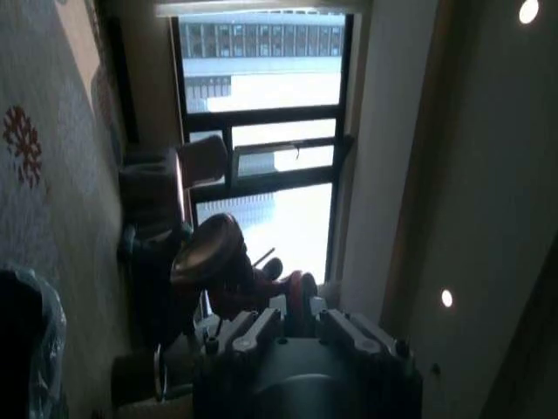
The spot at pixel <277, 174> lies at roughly 3.21m from the camera.
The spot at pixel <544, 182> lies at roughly 1.54m from the camera.
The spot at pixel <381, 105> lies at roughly 2.54m from the camera.
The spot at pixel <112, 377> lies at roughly 1.51m from the camera.
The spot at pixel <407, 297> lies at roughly 2.67m from the camera.
